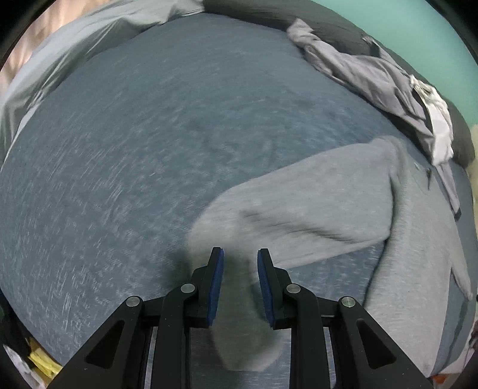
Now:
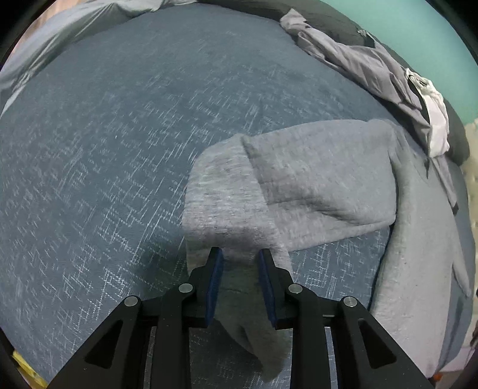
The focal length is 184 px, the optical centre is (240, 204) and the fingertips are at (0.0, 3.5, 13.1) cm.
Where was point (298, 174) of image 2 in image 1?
[302, 204]
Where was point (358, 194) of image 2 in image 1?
[355, 216]
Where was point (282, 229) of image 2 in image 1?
[288, 251]
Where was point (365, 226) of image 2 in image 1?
[359, 244]
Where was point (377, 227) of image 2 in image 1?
[371, 243]
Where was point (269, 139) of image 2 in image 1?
[279, 175]
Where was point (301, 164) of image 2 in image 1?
[305, 195]
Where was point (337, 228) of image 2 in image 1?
[334, 247]
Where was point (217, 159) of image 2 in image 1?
[233, 196]
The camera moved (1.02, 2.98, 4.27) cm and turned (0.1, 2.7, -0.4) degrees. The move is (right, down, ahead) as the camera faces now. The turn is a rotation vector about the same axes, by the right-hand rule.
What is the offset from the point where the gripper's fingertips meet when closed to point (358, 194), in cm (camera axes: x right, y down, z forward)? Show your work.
Same point in image 1: (355, 216)
Lens distortion: too large to triangulate
Depth by eye: about 15.7 cm
Right of the camera: about 11.9 cm
Down from the camera: about -1.0 cm
From the fingertips = (right, down, depth) - fingertips = (11.9, -1.0, 15.7) - (0.0, 3.5, 13.1) = (11.9, -4.5, 2.6) cm
Between the fingers? no
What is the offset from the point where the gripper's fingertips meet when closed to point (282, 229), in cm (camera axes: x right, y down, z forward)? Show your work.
Same point in image 1: (288, 251)
Lens distortion: too large to triangulate
Depth by eye: about 13.7 cm
Right of the camera: about 3.3 cm
Down from the camera: about 2.0 cm
From the fingertips = (right, down, depth) - fingertips = (3.3, 2.0, 13.7) - (0.0, 3.5, 13.1) = (3.3, -1.5, 0.6) cm
Between the fingers? maybe
